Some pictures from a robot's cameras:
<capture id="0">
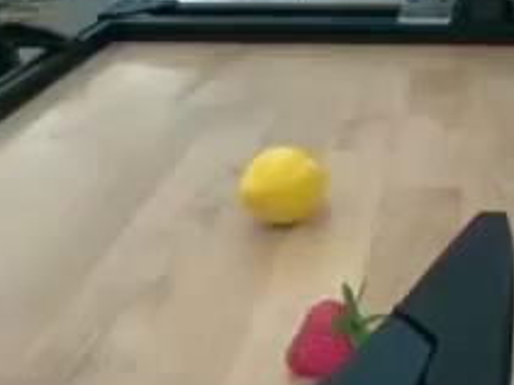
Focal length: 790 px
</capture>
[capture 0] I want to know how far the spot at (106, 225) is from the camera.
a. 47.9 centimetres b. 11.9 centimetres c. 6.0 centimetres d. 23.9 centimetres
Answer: a.
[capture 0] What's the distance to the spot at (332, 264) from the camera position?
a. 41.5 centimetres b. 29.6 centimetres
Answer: a.
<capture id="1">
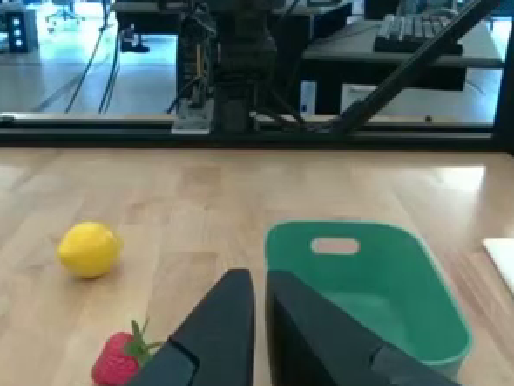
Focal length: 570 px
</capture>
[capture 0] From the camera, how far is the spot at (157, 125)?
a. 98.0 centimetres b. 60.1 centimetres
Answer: b.
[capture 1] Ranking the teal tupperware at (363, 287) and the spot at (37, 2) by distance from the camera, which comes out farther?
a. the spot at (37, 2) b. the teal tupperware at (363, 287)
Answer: a.
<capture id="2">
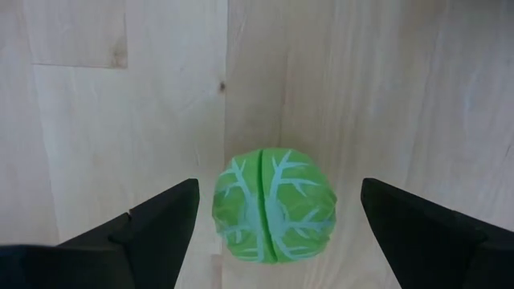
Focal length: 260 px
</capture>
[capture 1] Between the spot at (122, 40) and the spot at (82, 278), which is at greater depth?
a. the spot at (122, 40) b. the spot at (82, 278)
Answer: a.
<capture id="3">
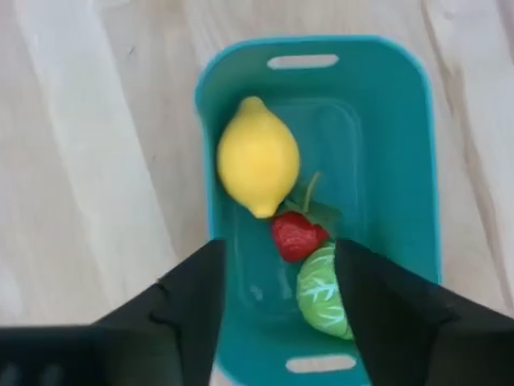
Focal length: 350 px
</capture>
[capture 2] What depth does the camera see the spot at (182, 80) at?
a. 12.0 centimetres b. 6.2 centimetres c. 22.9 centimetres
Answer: a.
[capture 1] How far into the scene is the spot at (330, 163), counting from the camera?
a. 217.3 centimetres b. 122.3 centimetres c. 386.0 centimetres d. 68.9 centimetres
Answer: d.
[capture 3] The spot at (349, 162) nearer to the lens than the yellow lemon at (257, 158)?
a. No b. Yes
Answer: a.
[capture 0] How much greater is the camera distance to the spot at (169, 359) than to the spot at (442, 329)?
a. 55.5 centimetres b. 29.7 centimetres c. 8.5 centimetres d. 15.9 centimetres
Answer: b.
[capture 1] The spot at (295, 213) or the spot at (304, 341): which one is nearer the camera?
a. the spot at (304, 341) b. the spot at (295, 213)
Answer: a.
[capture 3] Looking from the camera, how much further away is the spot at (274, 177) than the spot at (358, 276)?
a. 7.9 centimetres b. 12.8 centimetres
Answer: a.
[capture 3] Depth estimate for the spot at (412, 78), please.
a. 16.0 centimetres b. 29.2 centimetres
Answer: a.
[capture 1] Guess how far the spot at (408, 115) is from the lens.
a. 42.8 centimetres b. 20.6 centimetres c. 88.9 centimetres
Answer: c.
